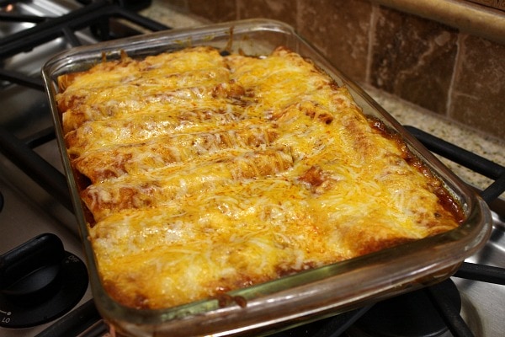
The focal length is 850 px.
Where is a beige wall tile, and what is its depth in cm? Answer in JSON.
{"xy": [413, 59], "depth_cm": 67.8}
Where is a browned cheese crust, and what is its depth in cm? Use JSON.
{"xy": [236, 172], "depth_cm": 54.2}
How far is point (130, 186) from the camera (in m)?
0.53
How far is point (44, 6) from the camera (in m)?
0.88
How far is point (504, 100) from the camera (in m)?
0.64
